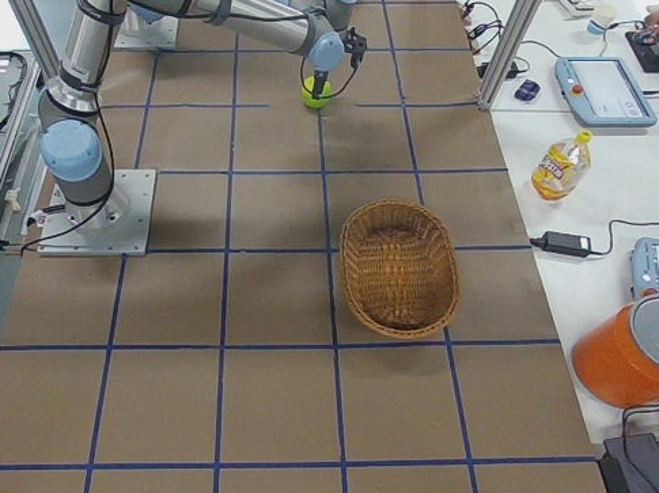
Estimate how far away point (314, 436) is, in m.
0.97
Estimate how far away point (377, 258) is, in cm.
114.7
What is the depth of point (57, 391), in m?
1.01
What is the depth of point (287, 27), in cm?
95.7
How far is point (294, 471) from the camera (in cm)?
93.8
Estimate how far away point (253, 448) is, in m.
0.96
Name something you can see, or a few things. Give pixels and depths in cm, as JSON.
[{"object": "black power adapter", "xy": [564, 243], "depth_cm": 125.5}, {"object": "orange juice bottle", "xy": [561, 167], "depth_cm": 126.2}, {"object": "aluminium frame post", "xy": [517, 38], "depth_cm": 121.3}, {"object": "orange bucket with grey lid", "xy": [644, 352], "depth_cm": 91.8}, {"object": "paper cup", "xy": [605, 15], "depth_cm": 162.7}]
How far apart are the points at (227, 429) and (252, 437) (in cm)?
5.0
